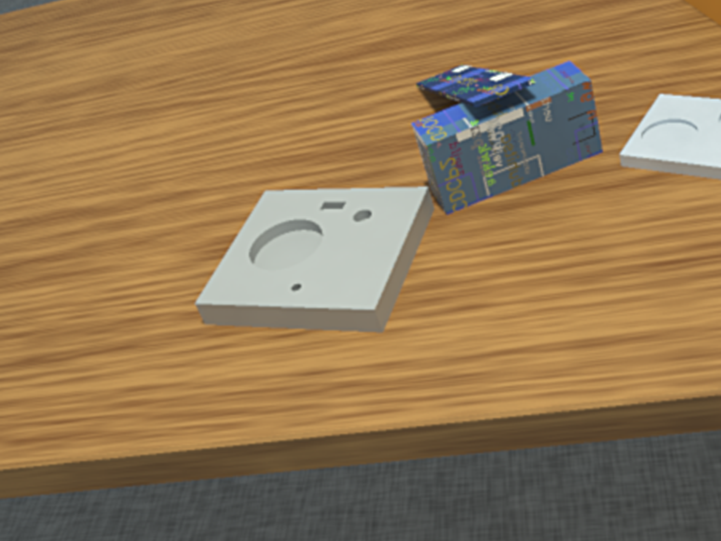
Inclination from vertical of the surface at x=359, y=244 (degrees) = 90
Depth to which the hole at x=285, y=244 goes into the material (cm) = 0.9
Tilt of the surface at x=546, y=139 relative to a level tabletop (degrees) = 90
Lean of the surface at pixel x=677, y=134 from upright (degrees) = 90
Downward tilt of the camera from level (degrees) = 38
